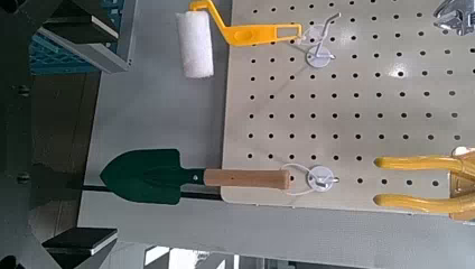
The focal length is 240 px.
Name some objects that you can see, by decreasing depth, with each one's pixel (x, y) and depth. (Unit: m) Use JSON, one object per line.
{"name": "beige pegboard", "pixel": [397, 83], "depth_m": 0.326}
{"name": "yellow paint roller", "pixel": [194, 29], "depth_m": 0.299}
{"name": "blue plastic crate", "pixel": [47, 56], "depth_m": 0.290}
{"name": "green garden trowel", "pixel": [157, 176], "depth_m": 0.270}
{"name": "yellow handled pliers", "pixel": [460, 165], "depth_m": 0.216}

